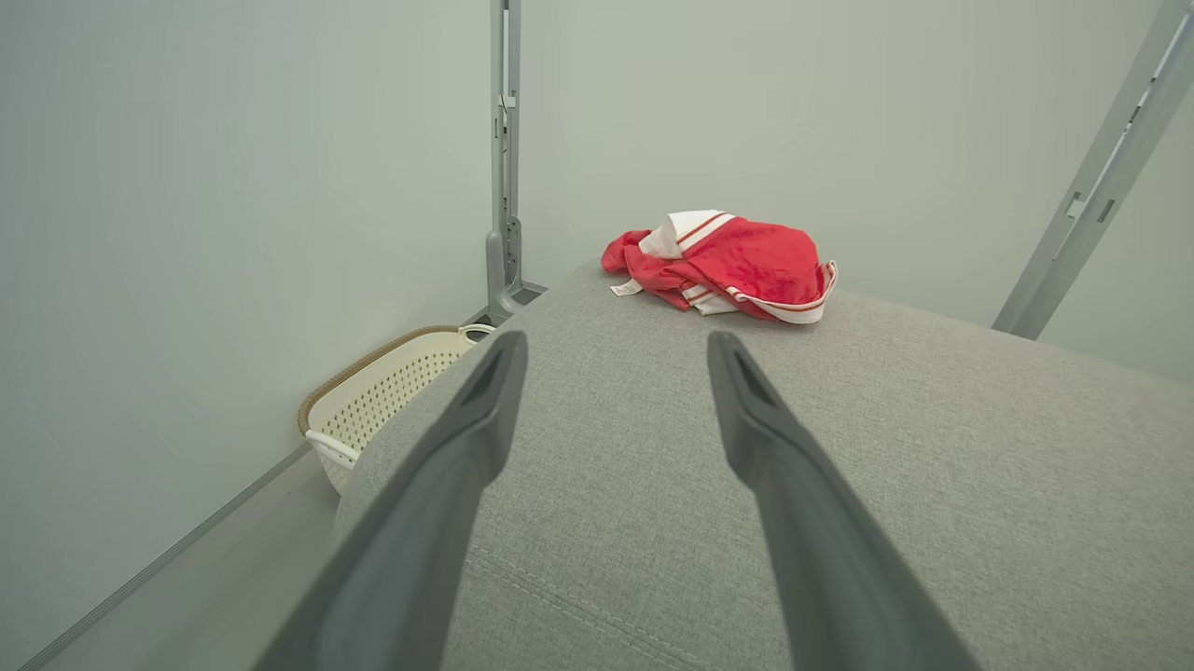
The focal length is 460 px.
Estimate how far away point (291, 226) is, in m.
0.517
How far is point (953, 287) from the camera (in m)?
0.767
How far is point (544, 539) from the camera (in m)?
0.265
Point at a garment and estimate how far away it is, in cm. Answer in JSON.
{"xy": [715, 262], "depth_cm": 45.0}
